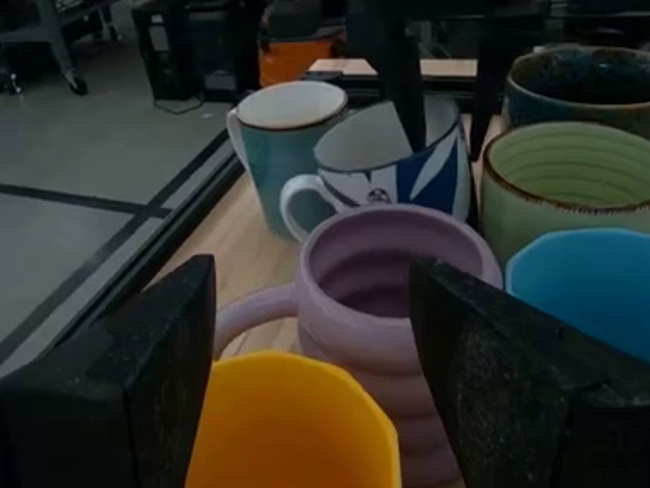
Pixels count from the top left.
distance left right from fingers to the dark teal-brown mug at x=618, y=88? right 8.2 in
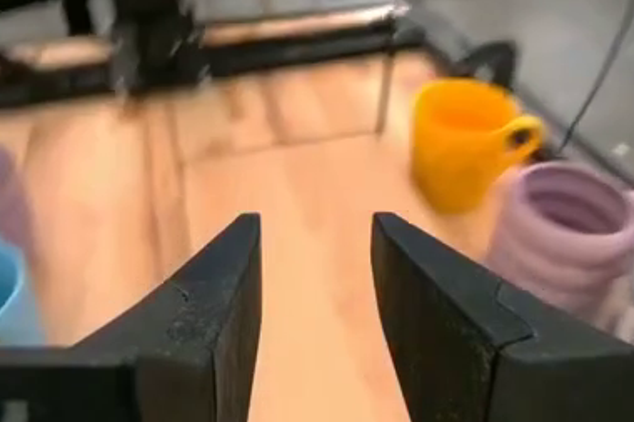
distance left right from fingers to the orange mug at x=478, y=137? right 6.3 in
